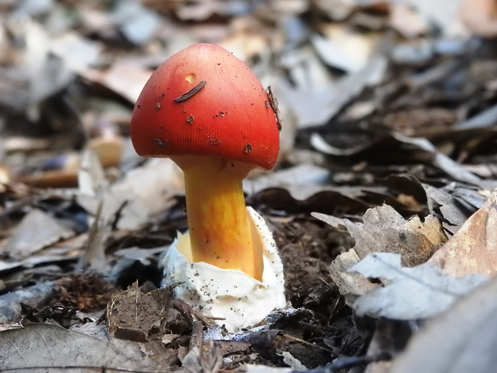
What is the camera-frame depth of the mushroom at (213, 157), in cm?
42.0
